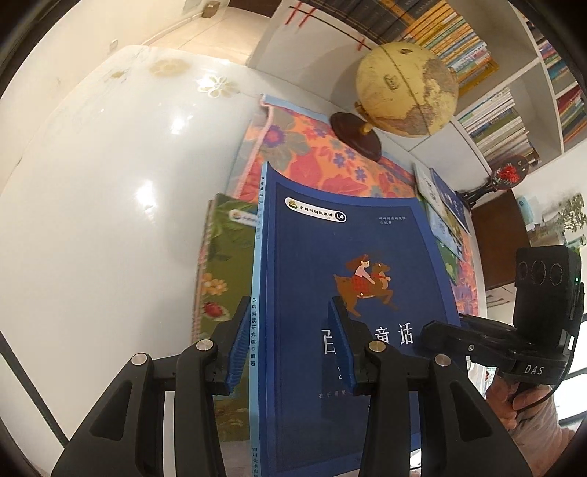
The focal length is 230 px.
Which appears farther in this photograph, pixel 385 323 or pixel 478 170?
pixel 478 170

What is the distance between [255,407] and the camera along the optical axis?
0.084 metres

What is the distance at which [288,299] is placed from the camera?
0.418 feet

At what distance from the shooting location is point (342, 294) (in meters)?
0.145

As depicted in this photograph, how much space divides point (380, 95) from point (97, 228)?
1.365ft

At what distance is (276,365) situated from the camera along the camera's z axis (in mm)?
106

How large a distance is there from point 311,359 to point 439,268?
0.130 m

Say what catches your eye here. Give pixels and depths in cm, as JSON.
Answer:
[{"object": "dark blue book", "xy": [330, 264], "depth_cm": 15.3}, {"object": "green book", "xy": [223, 257], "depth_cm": 18.3}, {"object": "flowered cloth", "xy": [304, 161], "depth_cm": 31.2}, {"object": "globe", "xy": [407, 88], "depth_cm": 24.0}]

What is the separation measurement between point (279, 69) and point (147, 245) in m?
0.435

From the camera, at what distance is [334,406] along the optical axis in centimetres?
10.3

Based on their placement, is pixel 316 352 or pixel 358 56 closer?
pixel 316 352

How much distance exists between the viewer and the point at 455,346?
0.352 feet

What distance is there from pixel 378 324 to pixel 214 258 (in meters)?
0.136

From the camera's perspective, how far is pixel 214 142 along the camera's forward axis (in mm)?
266

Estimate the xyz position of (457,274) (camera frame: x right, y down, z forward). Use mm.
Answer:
(428, 77, 461)

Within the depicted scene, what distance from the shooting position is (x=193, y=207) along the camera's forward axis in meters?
0.226

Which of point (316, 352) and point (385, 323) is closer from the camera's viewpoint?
point (316, 352)

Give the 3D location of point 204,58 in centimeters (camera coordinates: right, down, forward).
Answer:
(-18.1, -38.7, 32.5)
